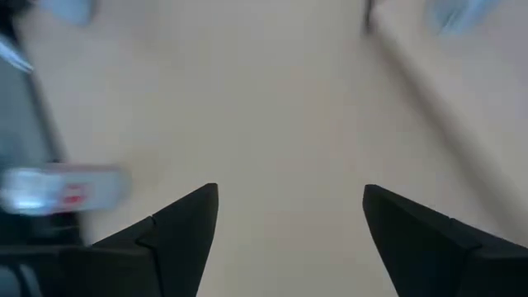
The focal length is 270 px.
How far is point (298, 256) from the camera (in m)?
0.314
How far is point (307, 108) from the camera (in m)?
0.343
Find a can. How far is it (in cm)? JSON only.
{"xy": [55, 188], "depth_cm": 31.0}
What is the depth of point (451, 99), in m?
0.257
